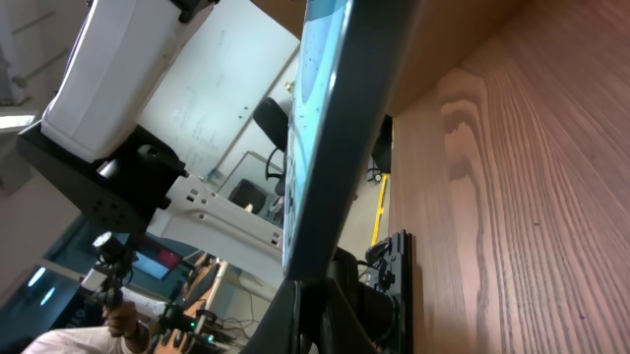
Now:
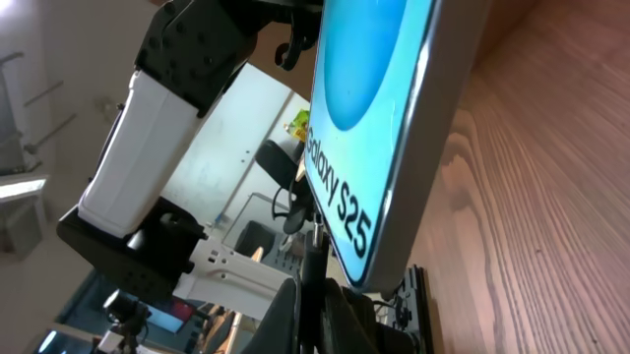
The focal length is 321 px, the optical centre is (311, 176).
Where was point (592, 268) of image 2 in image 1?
[591, 245]
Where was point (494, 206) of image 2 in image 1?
[495, 177]
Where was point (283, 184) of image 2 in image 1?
[278, 144]
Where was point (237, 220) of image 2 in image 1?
[230, 177]
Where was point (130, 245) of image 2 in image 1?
[101, 172]
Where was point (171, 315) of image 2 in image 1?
[157, 262]
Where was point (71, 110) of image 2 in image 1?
[63, 45]
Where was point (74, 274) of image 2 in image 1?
[63, 215]
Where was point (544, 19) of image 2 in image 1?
out of view
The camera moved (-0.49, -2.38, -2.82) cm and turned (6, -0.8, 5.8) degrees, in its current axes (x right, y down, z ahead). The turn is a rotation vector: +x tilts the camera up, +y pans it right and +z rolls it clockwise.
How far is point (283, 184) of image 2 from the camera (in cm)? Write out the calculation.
Match in image 1: (278, 144)
Lens distortion: small
Corrected for the turn = (278, 144) rotated by (-6, 0.8, -5.8) degrees = (281, 181)
Shift in y = 181 − 184 = -3 px, too small to triangulate
Depth ≈ 276.1 cm
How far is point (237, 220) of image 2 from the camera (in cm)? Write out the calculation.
Match in image 1: (230, 177)
Lens distortion: small
Corrected for the turn = (230, 177) rotated by (-6, 0.8, -5.8) degrees = (236, 219)
Shift in x = 236 − 237 = -1 px, too small to triangulate
Depth ≈ 343.6 cm
